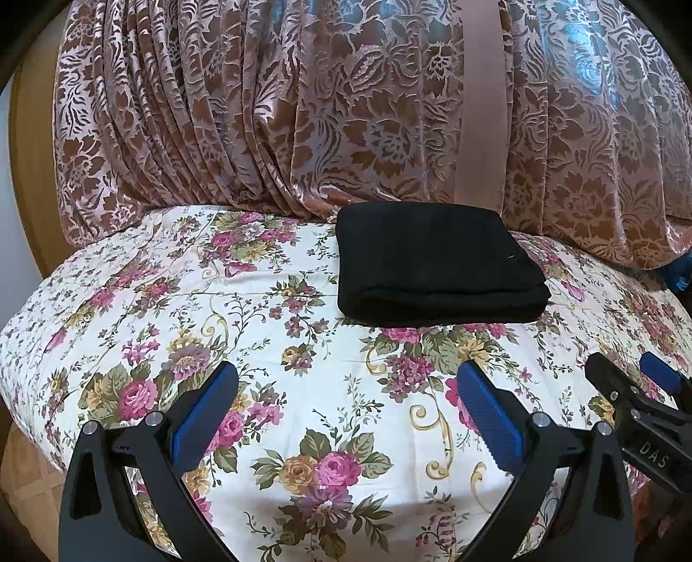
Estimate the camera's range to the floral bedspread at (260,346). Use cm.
~27.1 centimetres.
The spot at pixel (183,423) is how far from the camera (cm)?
~6.5 centimetres.
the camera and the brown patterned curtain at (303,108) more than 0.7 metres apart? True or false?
False.
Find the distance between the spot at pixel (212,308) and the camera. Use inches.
~12.5 inches.
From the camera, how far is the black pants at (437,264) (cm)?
~29.3 centimetres.
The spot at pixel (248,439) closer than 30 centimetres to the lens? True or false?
True.
